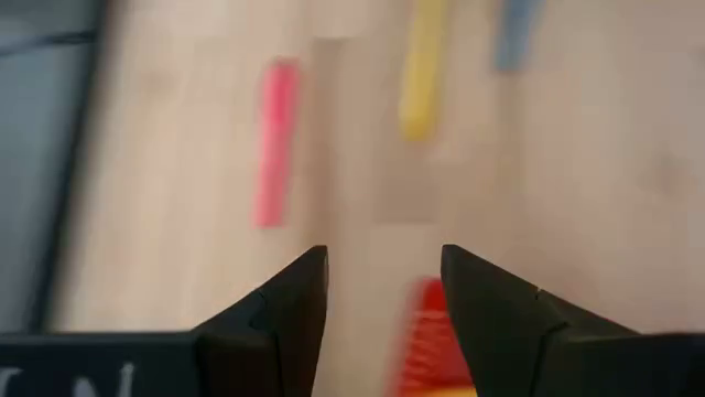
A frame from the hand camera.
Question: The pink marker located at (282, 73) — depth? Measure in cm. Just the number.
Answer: 28.6

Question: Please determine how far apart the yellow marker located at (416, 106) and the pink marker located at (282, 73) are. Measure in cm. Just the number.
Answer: 11.5

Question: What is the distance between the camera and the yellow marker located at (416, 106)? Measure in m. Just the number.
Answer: 0.245

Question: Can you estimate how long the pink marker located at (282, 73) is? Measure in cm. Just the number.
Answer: 13.6

